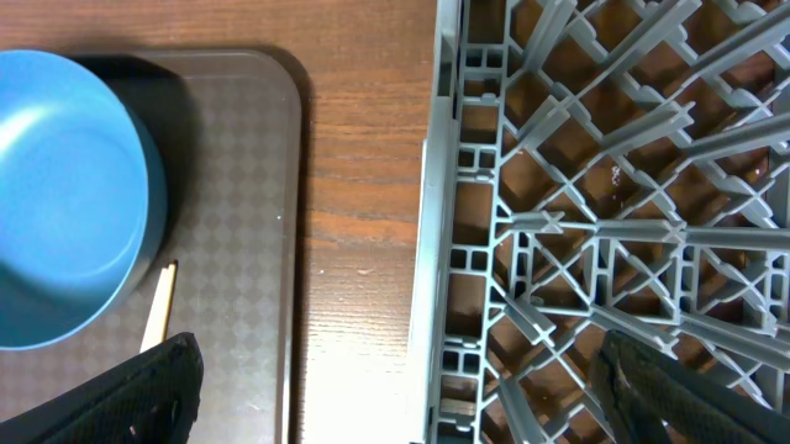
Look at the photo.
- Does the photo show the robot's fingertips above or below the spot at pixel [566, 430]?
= above
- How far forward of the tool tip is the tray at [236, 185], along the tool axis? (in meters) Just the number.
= 0.207
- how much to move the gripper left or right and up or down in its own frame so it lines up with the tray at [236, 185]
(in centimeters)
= left: 11.6; down: 2.8
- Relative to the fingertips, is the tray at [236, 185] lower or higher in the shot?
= higher
